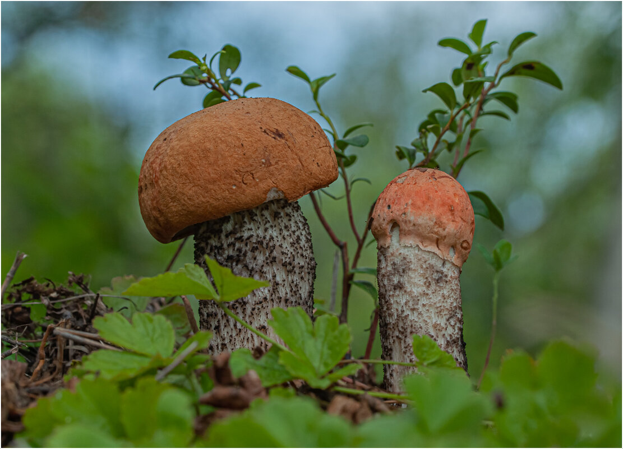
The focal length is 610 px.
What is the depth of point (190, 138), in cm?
20.5
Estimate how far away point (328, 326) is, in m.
0.147
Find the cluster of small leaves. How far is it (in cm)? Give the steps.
Location: (469, 100)
Endpoints: (411, 166), (527, 32)
Size in the image = √((527 - 411)² + (166 - 32)²) = 177 px
Actual size ≈ 7.1 cm
Depth = focal length · actual size / size in the image = 610 · 7.1 / 177 = 24.5 cm
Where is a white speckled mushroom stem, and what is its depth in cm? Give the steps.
Location: (417, 306)
Endpoints: (396, 226), (401, 388)
Size in the image = √((401 - 396)² + (388 - 226)²) = 162 px
Actual size ≈ 5.4 cm
Depth = focal length · actual size / size in the image = 610 · 5.4 / 162 = 20.3 cm
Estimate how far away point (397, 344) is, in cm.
20.3
